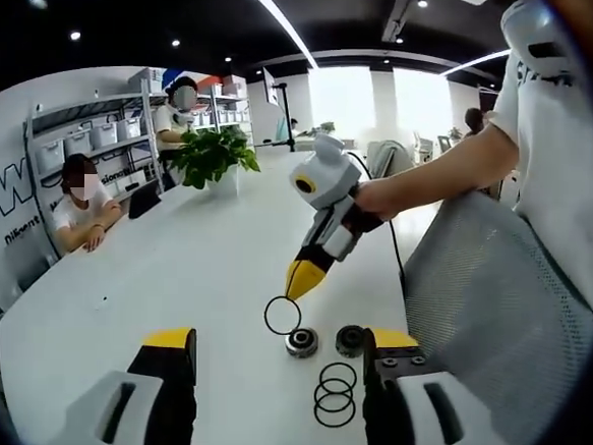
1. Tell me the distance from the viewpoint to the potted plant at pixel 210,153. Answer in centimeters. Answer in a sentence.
Looking through the camera, the potted plant at pixel 210,153 is about 74.7 cm away.
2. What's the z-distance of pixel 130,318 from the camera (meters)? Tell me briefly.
The camera is separated from pixel 130,318 by 0.279 m.
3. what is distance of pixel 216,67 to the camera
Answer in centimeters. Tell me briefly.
The distance from the camera to pixel 216,67 is 356.6 cm.
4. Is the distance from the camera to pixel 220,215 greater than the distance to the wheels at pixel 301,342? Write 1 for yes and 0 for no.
1
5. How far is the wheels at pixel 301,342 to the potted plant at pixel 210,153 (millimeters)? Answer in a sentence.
The direct distance between the wheels at pixel 301,342 and the potted plant at pixel 210,153 works out to 741 mm.
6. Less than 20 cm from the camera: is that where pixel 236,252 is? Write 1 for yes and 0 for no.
0
